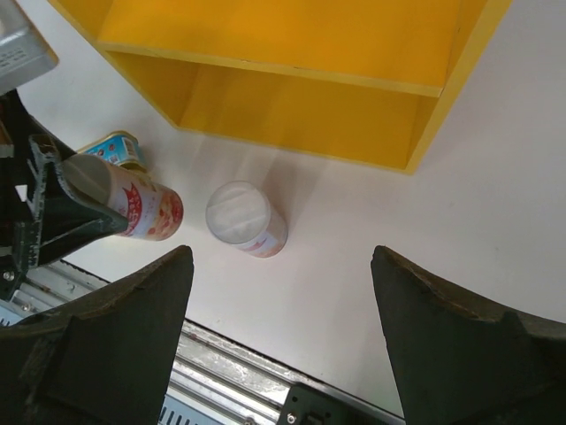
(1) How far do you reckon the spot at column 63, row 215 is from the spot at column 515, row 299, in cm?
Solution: About 45.4 centimetres.
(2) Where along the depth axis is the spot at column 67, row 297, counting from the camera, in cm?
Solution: About 47.8 centimetres.
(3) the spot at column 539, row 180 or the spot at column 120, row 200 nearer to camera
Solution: The spot at column 120, row 200.
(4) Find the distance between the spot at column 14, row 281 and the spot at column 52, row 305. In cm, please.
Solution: About 7.0 centimetres.
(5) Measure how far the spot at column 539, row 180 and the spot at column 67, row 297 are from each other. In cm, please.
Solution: About 63.7 centimetres.
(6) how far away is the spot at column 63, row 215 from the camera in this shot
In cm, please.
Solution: About 24.0 centimetres.
